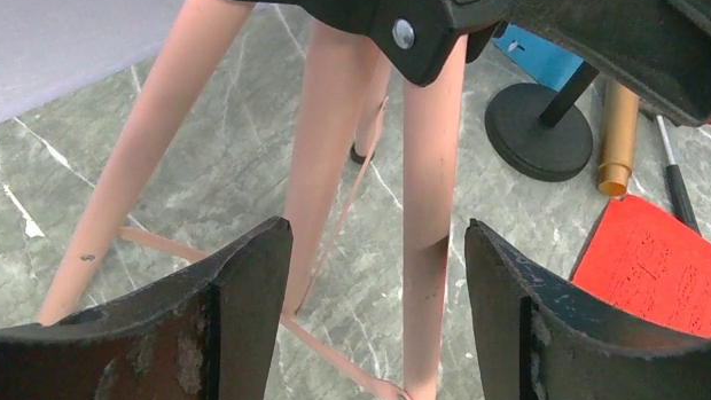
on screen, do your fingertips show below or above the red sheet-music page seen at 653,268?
above
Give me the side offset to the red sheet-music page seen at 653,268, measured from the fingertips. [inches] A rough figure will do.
9 right
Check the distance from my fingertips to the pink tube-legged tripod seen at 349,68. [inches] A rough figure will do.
2
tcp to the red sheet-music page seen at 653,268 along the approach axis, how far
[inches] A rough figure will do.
5
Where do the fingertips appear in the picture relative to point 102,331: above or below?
above
